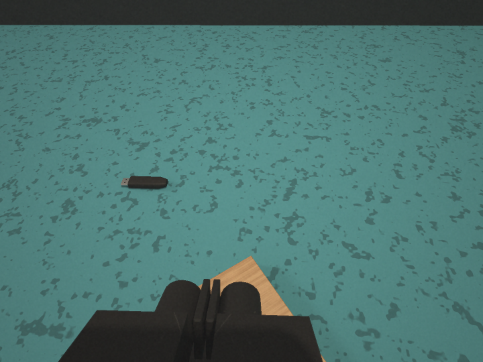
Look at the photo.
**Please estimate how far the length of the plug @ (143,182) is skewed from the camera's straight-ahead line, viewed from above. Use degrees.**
85

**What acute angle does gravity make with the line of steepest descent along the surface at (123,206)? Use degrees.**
90

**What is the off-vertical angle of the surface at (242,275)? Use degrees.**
90

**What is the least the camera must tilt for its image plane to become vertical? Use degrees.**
47

